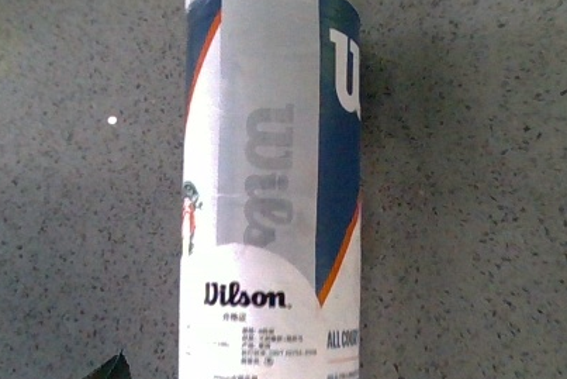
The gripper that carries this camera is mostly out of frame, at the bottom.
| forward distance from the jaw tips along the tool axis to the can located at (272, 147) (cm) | 11.9 |
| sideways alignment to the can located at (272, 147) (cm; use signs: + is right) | -2.2 |
